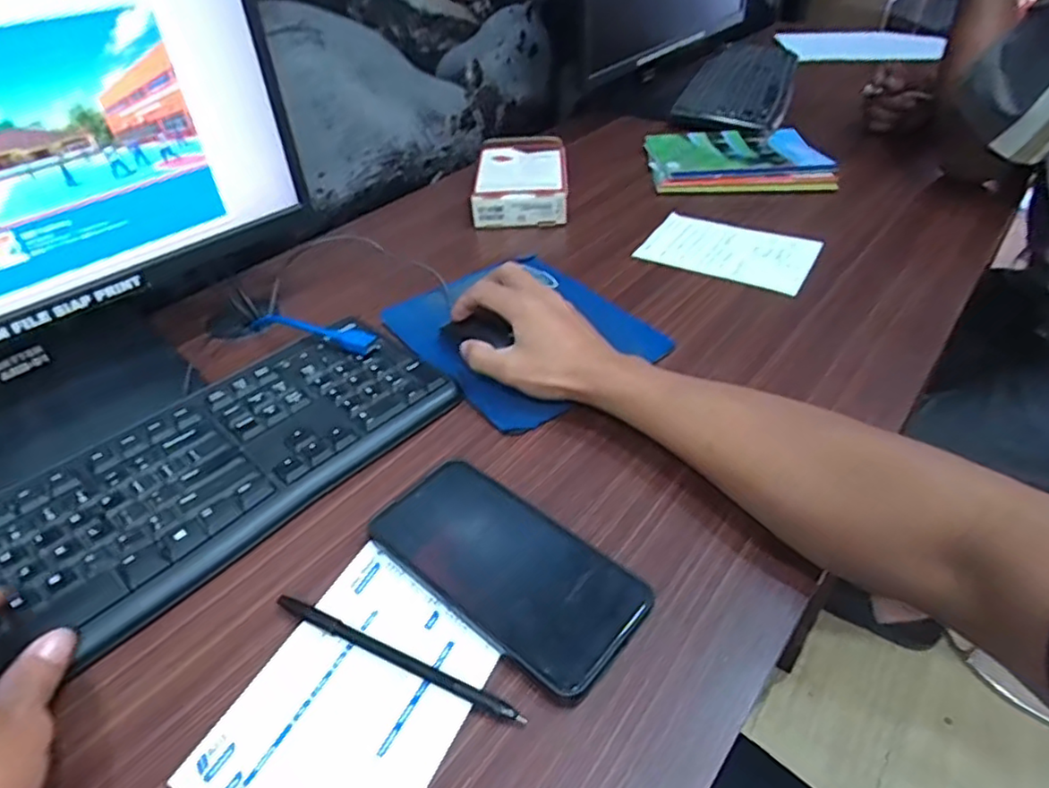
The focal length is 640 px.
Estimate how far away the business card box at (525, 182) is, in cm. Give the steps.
Edge pixels: (473, 187), (568, 187)
Physical size parallel to the image plane ≈ 11.3 cm
Size in the image = 568 - 473 = 95 px
Depth = focal length × physical size / size in the image = 640 × 11.3 / 95 = 76.1 cm
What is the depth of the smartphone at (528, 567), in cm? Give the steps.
Edge pixels: (411, 488), (615, 657)
Physical size parallel to the image plane ≈ 15.5 cm
Size in the image = √((615 - 411)² + (657 - 488)²) = 265 px
Depth = focal length × physical size / size in the image = 640 × 15.5 / 265 = 37.4 cm
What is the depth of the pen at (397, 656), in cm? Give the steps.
Edge pixels: (278, 598), (526, 722)
Physical size parallel to the image plane ≈ 14.4 cm
Size in the image = √((526 - 278)² + (722 - 598)²) = 277 px
Depth = focal length × physical size / size in the image = 640 × 14.4 / 277 = 33.3 cm
